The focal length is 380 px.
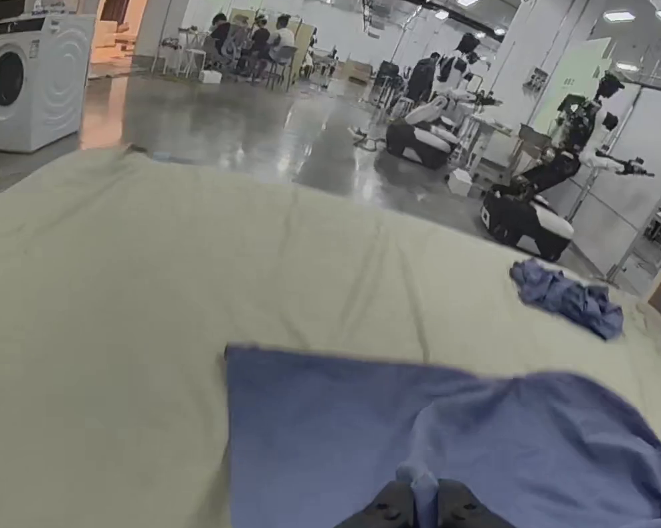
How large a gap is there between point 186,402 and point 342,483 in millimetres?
174

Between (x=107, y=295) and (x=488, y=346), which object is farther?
(x=488, y=346)

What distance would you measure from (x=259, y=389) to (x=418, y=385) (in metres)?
0.193

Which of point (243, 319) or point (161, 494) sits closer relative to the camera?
point (161, 494)

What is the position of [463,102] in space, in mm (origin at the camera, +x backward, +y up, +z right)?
(-3626, 1741, 1295)

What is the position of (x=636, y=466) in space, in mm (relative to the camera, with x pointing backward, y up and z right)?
(-323, -255, 383)

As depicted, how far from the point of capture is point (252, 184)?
36.26 inches

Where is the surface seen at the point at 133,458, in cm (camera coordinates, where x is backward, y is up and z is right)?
(-28.4, -15.9, -18.5)

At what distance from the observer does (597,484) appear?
319 millimetres

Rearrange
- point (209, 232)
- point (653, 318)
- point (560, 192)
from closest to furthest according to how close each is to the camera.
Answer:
point (209, 232), point (653, 318), point (560, 192)

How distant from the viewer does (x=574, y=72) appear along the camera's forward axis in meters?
3.253

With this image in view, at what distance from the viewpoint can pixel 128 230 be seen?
1.993 ft

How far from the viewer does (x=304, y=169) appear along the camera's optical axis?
2745mm

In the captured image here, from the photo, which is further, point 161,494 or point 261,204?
point 261,204

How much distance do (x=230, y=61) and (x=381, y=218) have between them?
618.0 centimetres

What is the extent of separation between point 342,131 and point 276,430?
14.660 ft

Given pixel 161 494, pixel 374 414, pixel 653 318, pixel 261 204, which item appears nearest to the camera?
pixel 161 494

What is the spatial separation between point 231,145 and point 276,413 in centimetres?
283.6

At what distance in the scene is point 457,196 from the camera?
3346 mm

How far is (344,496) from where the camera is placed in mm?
293

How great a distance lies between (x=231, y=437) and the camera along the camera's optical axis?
329 mm

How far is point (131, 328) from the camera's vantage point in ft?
1.382

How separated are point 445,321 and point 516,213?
2.169 meters
